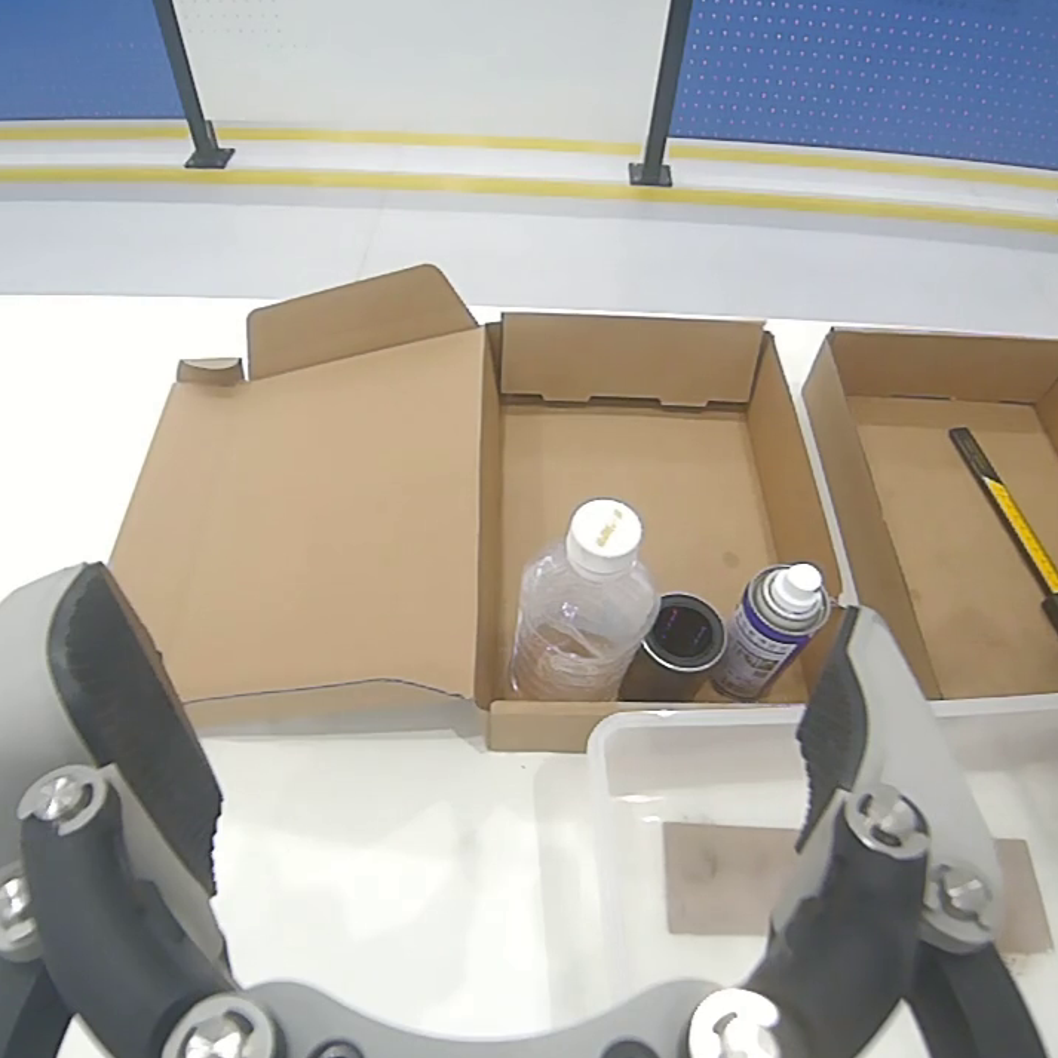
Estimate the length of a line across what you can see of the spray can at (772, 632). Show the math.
Actual size ≈ 4.1 cm
Edge pixels: (738, 605), (798, 653)
Size in the image = √((798 − 738)² + (653 − 605)²) = 77 px
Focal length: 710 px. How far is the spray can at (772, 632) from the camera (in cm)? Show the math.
Distance = focal length × actual size / size in the image = 710 × 4.1 / 77 = 37.8 cm
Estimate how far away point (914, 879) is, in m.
0.07
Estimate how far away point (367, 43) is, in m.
2.07
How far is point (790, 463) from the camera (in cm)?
49.6
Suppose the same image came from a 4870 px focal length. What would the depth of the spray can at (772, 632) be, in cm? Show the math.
Distance = focal length × actual size / size in the image = 4870 × 4.1 / 77 = 259.3 cm
